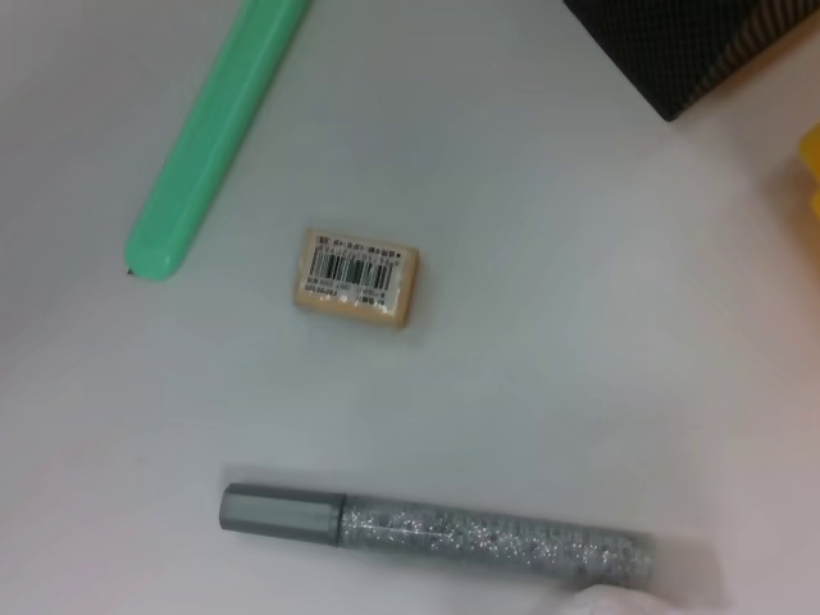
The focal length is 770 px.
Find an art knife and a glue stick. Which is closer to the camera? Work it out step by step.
Art knife: at (212, 142), depth ~ 22.7 cm
Glue stick: at (436, 532), depth ~ 20.0 cm
Depths: 20.0 < 22.7
Closer: glue stick
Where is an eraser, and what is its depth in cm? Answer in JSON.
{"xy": [360, 274], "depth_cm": 21.3}
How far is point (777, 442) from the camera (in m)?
0.21
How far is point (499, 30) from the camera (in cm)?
23.3
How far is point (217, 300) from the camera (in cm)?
22.6
